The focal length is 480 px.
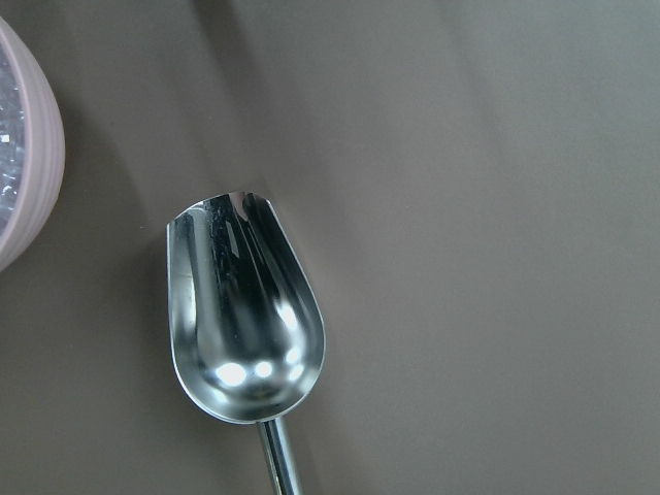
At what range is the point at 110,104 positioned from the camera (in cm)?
33.0

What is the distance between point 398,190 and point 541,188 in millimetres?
100

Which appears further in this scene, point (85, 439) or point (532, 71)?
point (85, 439)

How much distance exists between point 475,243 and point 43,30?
0.33 meters

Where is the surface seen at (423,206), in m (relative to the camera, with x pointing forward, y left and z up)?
(0.334, -0.065, 0.028)

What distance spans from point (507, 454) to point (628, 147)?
234 mm

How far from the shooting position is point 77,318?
34.2cm

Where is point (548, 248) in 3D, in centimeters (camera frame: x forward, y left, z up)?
(33.6, -15.3, -0.1)

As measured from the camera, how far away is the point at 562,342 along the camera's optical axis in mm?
342

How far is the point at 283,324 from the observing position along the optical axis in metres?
0.32

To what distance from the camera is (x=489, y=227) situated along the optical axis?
13.20 inches

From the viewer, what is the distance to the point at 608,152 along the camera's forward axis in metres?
0.33

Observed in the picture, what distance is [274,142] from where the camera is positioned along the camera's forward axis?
33.1 cm

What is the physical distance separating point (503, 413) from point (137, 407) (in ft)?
0.87

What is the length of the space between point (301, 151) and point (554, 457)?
288 millimetres

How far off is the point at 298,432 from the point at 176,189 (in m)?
0.20

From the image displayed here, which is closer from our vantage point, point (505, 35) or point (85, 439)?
point (505, 35)

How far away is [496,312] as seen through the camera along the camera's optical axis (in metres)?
0.34

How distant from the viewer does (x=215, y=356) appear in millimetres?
314

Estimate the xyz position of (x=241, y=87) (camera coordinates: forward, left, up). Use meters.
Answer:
(0.328, 0.062, 0.109)
